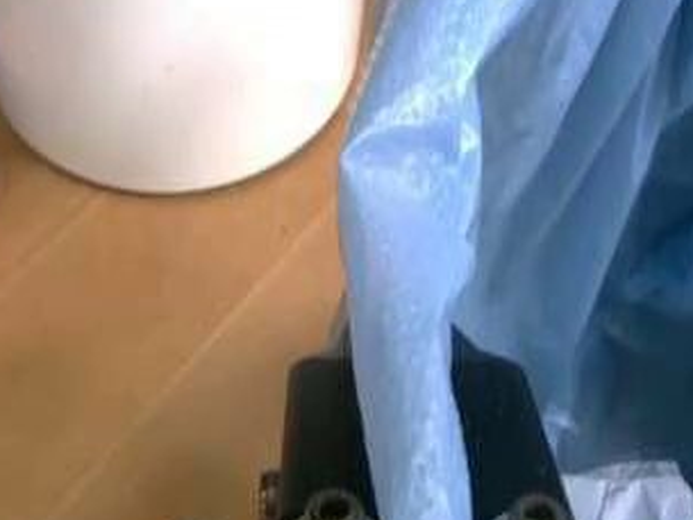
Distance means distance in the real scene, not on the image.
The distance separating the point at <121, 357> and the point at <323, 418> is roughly 17.5 inches.
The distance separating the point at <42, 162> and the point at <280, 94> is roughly 8.1 inches.
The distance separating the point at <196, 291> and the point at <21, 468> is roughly 6.2 inches.
